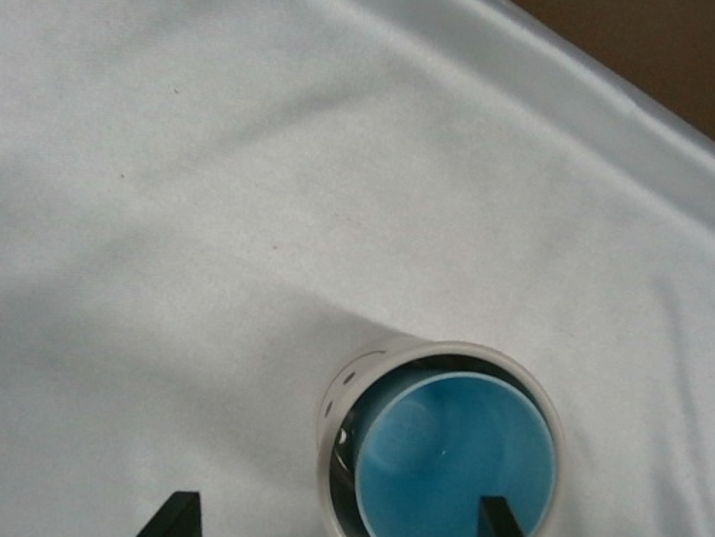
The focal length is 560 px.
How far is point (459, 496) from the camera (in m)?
0.243
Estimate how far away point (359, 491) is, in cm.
19.5
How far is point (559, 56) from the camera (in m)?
0.288
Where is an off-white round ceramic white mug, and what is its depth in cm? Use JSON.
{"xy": [342, 415], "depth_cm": 19.3}
